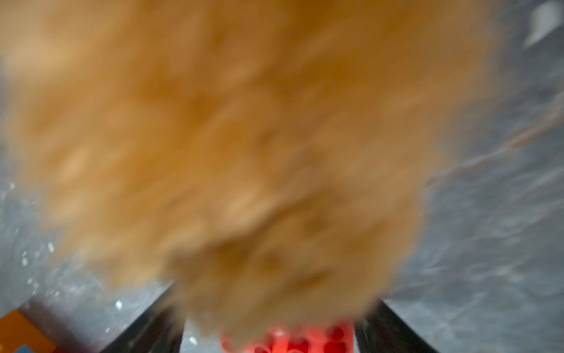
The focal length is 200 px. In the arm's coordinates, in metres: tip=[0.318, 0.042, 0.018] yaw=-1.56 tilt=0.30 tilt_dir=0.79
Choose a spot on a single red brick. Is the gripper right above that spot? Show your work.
Single red brick: pixel (304, 339)
Going straight down, the gripper lands at: (278, 274)
Offset right in the picture: about 0.016 m
Offset up in the picture: about -0.012 m
Picture right, in the arm's axes = (cos(yaw), sin(yaw)) = (cos(-1.56), sin(-1.56)) = (0.011, -1.000)
Picture up, in the arm's axes = (-sin(yaw), cos(yaw)) = (1.000, 0.011)
Move = offset right * picture right + offset up * picture up = 0.016 * (0.011, -1.000) + (-0.012) * (1.000, 0.011) = (-0.012, -0.016) m
Goal = tip + move = (0.318, 0.042) + (-0.012, -0.016) = (0.306, 0.026) m
Distance to move = sqrt((-0.012)^2 + (-0.016)^2) = 0.02000 m
Lined up (within 0.02 m)? 0.02000 >= 0.02, so no
